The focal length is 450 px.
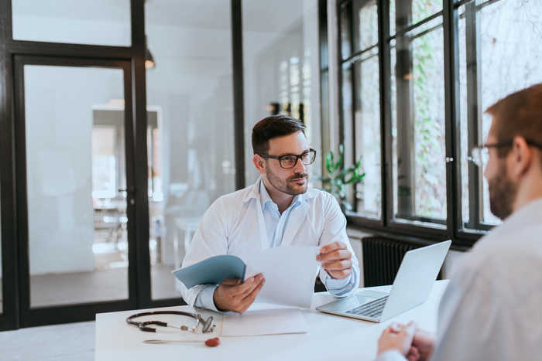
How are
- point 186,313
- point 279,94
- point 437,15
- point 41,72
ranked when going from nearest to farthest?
point 186,313, point 437,15, point 41,72, point 279,94

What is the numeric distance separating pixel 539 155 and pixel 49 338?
142 inches

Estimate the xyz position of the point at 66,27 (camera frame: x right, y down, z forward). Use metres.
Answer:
(-1.74, -1.30, 3.81)

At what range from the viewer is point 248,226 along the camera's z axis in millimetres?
1841

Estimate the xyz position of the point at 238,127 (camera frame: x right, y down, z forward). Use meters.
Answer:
(-0.32, -0.51, 4.29)

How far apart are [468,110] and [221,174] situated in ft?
7.50

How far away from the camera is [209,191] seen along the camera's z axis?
425 centimetres

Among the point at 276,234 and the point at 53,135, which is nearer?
the point at 276,234

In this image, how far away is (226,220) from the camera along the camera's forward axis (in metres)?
1.83

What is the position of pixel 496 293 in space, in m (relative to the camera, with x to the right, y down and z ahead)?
(0.33, 0.16, 0.65)

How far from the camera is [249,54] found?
4363mm

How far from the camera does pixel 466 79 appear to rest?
9.41ft

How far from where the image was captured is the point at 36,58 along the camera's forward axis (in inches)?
147

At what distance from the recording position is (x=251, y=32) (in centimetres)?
436

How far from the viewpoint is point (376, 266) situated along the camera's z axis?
3617 mm

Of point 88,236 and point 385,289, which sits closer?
point 385,289

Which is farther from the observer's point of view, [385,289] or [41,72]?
[41,72]

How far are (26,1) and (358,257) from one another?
355 cm

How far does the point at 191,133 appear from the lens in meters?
4.17

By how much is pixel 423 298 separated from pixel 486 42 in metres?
1.90

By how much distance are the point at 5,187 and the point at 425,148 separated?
332 centimetres

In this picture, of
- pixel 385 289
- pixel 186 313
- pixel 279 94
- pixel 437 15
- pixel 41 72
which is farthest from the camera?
pixel 279 94

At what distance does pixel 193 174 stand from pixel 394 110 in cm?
188
